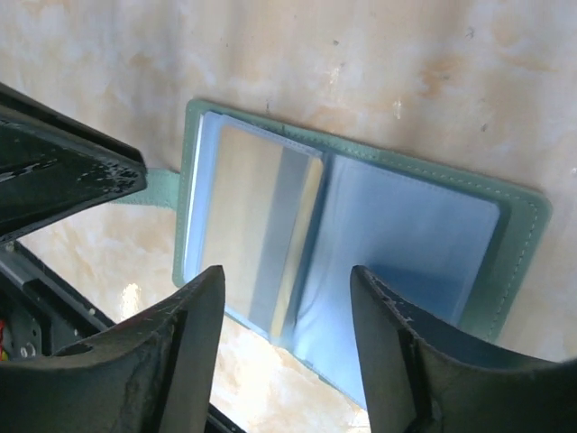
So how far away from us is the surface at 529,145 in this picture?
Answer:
120 mm
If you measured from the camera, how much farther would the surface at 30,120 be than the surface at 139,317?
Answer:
56 mm
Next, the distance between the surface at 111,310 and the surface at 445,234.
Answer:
238 mm
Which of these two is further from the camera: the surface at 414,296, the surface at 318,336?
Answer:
The surface at 318,336
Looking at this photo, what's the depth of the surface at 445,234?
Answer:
135 mm
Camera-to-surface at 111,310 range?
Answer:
278 mm
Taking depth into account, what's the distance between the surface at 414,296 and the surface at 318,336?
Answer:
49 mm
